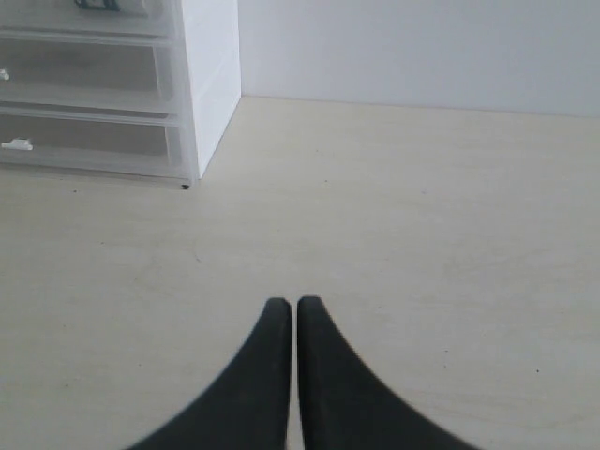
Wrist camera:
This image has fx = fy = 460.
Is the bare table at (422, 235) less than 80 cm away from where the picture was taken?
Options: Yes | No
Yes

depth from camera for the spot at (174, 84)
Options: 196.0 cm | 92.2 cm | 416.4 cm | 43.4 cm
43.4 cm

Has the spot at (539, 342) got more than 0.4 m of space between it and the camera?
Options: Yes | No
No

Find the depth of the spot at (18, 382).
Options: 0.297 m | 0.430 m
0.297 m

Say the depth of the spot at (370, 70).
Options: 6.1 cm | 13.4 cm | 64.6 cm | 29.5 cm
64.6 cm

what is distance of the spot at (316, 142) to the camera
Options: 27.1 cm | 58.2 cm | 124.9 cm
58.2 cm

